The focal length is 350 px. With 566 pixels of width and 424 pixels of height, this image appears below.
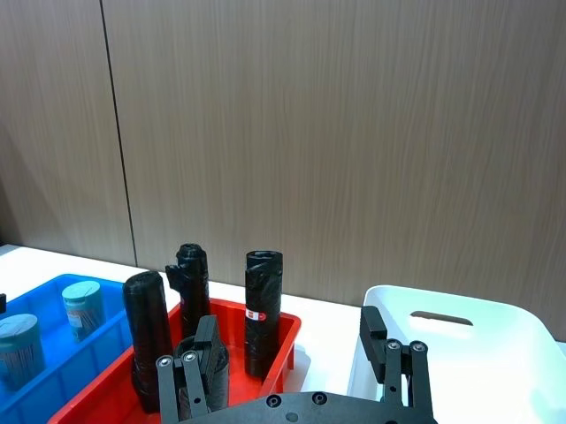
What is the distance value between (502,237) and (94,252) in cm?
79.4

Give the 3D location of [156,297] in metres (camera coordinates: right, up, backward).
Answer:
(-0.131, -0.089, -0.365)

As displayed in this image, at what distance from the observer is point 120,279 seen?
2.307ft

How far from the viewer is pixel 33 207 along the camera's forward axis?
78.5 centimetres

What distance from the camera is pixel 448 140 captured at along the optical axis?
0.498 metres

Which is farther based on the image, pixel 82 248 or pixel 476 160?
pixel 82 248

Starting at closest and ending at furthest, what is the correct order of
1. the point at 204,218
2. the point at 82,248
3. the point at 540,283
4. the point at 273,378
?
the point at 273,378 → the point at 540,283 → the point at 204,218 → the point at 82,248

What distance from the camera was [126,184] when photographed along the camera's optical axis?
0.693 meters

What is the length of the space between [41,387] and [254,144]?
427 mm

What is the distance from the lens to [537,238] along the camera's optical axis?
500 millimetres

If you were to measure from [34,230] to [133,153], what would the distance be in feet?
1.192

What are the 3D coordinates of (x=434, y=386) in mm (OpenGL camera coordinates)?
(196, -223, -441)

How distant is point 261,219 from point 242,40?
0.973 feet

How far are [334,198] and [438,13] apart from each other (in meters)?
0.294

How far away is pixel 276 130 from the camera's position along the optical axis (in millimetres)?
570

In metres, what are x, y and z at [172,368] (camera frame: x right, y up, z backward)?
(-0.041, -0.059, -0.130)

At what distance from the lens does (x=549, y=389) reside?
35.6 centimetres

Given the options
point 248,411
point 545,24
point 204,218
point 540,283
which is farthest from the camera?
point 204,218

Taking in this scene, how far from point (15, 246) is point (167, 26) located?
65.5 cm

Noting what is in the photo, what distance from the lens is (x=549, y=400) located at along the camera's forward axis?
13.94 inches

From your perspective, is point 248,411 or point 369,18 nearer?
point 248,411

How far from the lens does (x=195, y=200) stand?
2.153 feet

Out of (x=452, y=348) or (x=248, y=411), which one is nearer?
(x=248, y=411)
